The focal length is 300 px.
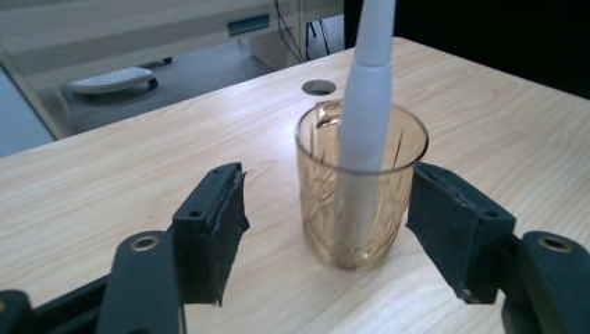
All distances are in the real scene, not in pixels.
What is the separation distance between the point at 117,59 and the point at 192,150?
1061mm

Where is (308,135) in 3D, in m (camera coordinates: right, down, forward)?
(0.009, -0.021, 0.202)

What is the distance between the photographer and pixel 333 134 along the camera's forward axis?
0.734 feet

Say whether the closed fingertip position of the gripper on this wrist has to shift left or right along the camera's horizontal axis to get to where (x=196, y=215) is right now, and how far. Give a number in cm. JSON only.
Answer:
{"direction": "left", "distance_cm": 3.3}

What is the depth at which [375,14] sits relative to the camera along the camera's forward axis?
0.380 feet

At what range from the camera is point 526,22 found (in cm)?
96.5

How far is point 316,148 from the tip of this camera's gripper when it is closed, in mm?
100

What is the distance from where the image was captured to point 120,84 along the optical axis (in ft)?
5.032

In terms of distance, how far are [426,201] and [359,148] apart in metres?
0.065

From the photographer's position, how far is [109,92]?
1.553 m

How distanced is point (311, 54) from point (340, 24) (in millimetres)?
326

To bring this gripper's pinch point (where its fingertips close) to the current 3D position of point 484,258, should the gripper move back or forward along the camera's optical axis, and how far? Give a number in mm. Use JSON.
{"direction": "back", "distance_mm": 43}

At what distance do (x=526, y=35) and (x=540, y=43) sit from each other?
5.1 centimetres

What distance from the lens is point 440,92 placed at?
16.14 inches

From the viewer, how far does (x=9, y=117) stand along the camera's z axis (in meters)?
1.016

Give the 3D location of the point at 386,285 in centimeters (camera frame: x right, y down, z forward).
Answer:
(6.3, 8.3, 21.0)

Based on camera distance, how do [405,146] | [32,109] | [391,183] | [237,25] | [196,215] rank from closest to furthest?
[196,215]
[391,183]
[405,146]
[32,109]
[237,25]

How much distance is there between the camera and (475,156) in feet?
1.016

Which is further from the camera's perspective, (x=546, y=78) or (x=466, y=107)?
(x=546, y=78)

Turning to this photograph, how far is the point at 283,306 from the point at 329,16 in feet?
5.474

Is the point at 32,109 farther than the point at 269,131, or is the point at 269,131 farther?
the point at 32,109

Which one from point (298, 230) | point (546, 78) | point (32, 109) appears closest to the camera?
point (298, 230)

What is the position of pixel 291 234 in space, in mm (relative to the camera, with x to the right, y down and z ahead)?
(-3, 55, 246)

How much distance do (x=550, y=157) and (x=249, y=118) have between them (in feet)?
1.074

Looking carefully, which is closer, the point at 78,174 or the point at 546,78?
the point at 78,174

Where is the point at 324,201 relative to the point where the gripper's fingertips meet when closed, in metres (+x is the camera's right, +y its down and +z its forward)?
(0.008, 0.013, 0.067)

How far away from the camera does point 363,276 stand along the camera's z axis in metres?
0.216
